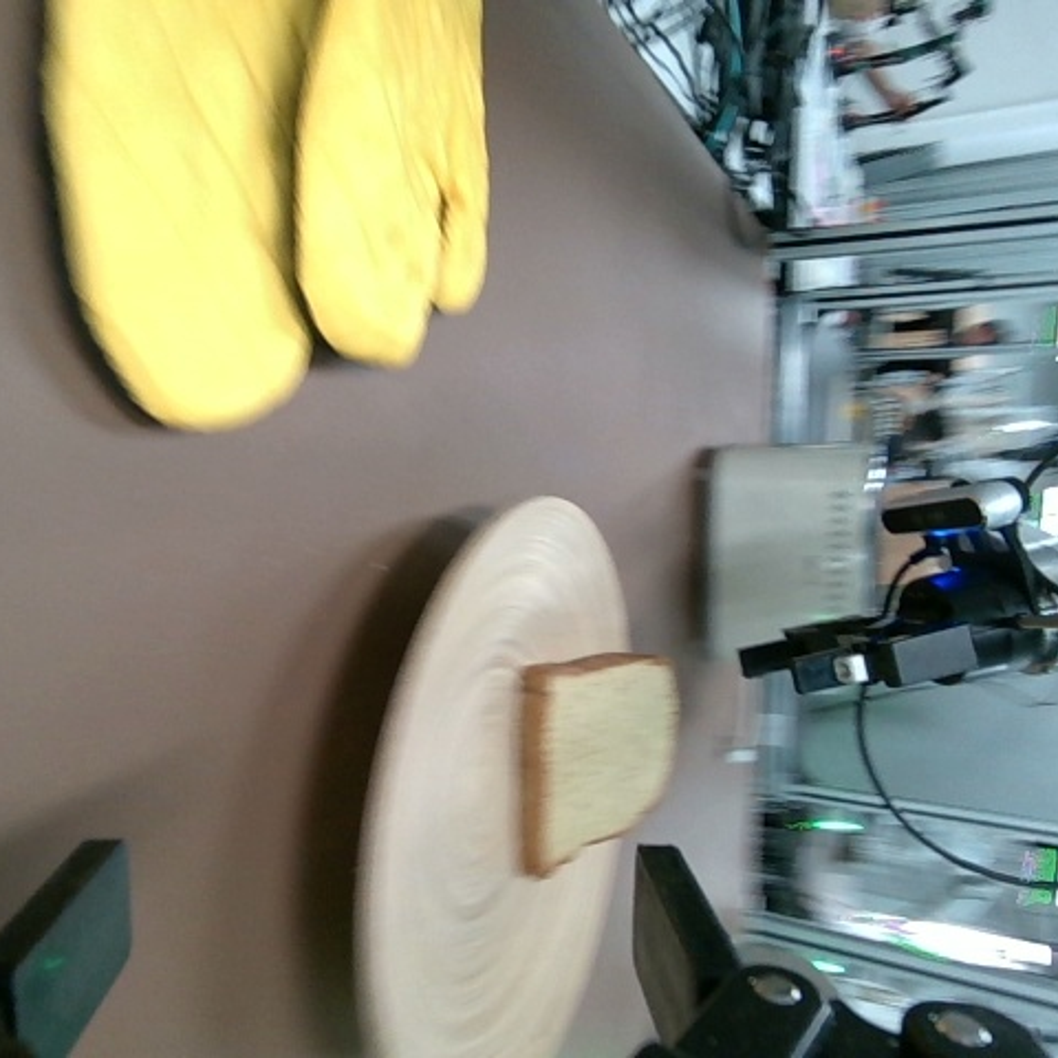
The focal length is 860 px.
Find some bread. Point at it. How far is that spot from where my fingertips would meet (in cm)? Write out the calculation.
Where the fingertips would meet: at (385, 861), depth ≈ 16.4 cm
Bread: at (596, 715), depth ≈ 47.7 cm
Ahead = object depth - fingertip depth = 47.7 - 16.4 = 31.3 cm
Right of the fingertips ≈ 9.8 cm
Down from the fingertips ≈ 3.6 cm
Distance = √(ahead² + right² + down²) = √(31.3² + 9.8² + 3.6²) = 33.0 cm
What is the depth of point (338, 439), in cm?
32.9
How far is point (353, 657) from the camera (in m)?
0.344
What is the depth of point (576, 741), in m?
0.459
